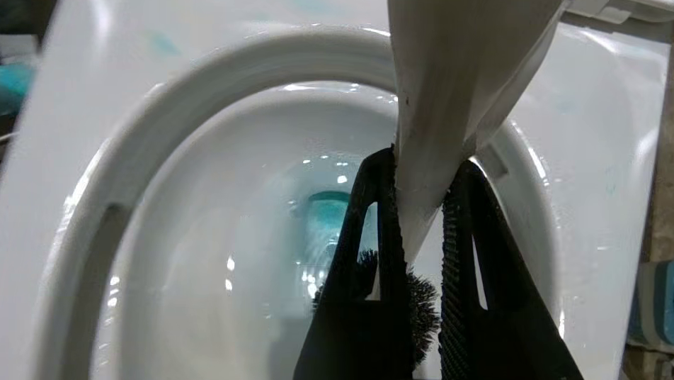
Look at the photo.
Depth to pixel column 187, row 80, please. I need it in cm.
Looks like 30 cm.
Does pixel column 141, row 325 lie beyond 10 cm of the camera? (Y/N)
Y
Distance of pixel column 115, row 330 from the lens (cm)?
About 32 cm.
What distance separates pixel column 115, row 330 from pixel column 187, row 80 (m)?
Straight line: 0.17 m.
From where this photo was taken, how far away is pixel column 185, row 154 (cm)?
35 cm or so.
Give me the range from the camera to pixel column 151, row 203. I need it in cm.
Depth: 34 cm.
